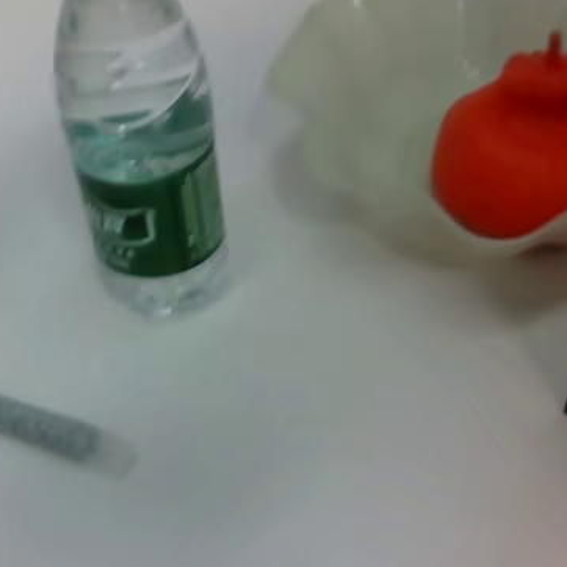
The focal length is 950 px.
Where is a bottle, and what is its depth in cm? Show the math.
Location: (130, 66)
Edge pixels: (70, 152), (214, 128)
Span in pixels = sqrt((214 - 70)**2 + (152 - 128)**2) = 146 px
Real span ~ 5.7 cm
Depth = focal length * real span / span in pixels = 950 * 5.7 / 146 = 37.1 cm
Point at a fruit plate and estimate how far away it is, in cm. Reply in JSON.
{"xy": [392, 49], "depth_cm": 49.7}
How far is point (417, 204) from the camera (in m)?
0.395
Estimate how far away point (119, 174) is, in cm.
36.6
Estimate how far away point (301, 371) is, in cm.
39.8
